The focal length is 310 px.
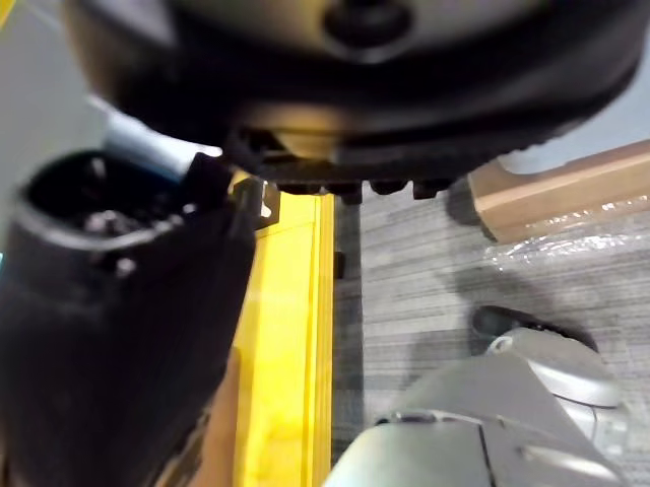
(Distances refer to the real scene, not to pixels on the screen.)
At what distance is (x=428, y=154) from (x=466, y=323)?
0.63m

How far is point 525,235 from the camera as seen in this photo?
1.913ft

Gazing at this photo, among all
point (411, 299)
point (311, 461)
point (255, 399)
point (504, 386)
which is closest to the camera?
point (504, 386)

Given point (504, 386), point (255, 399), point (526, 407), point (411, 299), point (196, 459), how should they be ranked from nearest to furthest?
point (196, 459) → point (526, 407) → point (504, 386) → point (255, 399) → point (411, 299)

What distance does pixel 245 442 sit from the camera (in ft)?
1.87

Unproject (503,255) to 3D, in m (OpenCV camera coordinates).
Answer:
(0.333, 0.009, 0.603)

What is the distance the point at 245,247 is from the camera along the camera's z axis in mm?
76

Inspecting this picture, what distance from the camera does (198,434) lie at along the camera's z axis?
7.1 cm

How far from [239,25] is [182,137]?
0.91 inches

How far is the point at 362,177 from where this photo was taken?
2.84 inches

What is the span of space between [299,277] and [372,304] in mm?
230

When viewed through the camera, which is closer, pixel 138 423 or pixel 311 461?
pixel 138 423

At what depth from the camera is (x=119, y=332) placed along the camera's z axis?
0.04 m

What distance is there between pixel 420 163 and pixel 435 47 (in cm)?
2.5

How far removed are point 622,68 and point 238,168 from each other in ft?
0.24

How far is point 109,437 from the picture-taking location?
1.74 inches

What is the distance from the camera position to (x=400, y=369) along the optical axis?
667mm

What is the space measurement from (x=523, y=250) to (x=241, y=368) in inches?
23.46

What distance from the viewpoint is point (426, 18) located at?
4.4 cm

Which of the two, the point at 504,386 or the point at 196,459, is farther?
the point at 504,386

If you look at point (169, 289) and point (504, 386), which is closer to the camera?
point (169, 289)

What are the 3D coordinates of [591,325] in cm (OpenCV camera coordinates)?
(43.0, 12.3, 51.1)

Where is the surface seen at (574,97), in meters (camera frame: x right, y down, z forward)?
(0.042, -0.027, 0.053)
